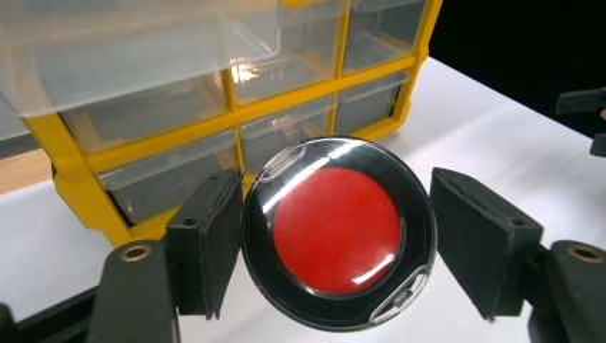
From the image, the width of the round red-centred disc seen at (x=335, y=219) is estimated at 3.3 centimetres.
